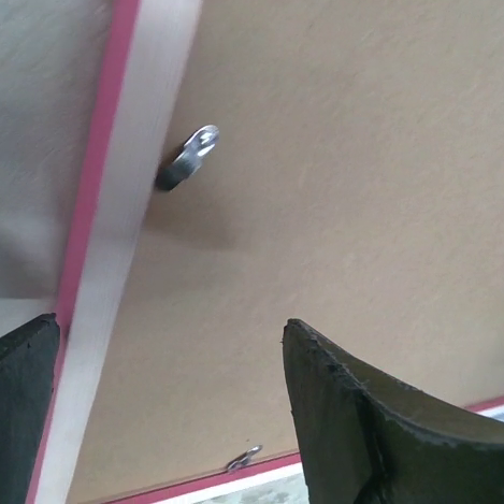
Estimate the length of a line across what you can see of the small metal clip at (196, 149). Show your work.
True span ~ 2.6 cm
Edges: (161, 190), (216, 127)
Apparent span = sqrt((216 - 161)**2 + (190 - 127)**2) = 84 px
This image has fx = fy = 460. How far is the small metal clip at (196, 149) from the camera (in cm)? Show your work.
Depth = focal length * true span / apparent span = 460 * 2.6 / 84 = 14.2 cm
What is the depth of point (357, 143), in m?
0.171
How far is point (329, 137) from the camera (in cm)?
16.4
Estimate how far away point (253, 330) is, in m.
0.212
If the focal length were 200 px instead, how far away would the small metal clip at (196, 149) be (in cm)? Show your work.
Depth = focal length * true span / apparent span = 200 * 2.6 / 84 = 6.2 cm
